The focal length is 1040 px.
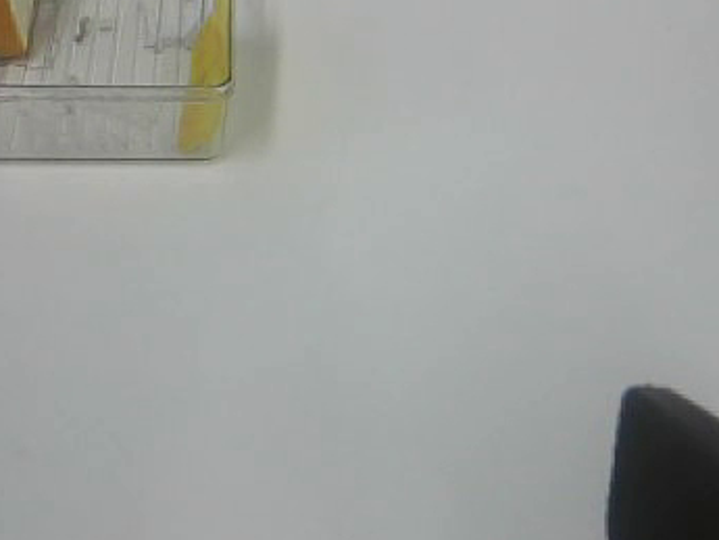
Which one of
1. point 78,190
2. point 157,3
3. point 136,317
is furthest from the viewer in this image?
point 157,3

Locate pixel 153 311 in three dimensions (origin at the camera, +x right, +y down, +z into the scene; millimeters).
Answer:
(-82, 17, 410)

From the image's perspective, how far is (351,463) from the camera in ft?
1.243

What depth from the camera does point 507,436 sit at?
1.285 ft

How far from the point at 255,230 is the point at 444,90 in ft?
0.416

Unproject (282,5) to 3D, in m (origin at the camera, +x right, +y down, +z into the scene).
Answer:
(-0.040, -0.137, 0.532)

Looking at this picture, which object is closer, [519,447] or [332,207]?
[519,447]

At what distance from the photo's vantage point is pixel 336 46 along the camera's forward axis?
517 mm

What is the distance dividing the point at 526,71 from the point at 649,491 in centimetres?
42.2

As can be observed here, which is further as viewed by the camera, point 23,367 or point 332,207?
point 332,207

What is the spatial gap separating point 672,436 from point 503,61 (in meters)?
0.428

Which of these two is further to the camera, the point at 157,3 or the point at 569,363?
the point at 157,3

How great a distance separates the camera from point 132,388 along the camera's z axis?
0.388 metres

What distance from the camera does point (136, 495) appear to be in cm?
36.3

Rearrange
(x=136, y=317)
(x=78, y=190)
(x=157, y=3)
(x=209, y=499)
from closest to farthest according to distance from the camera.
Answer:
(x=209, y=499), (x=136, y=317), (x=78, y=190), (x=157, y=3)

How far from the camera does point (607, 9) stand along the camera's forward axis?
552 millimetres

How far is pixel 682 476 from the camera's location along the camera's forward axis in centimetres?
10.9

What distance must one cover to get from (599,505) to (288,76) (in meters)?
0.243

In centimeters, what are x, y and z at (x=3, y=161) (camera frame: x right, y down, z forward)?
(-15.9, -4.8, 45.1)

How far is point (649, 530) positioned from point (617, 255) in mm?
344

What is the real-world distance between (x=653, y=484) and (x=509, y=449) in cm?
27.8

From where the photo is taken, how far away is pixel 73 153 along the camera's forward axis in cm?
45.2

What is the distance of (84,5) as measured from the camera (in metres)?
0.521
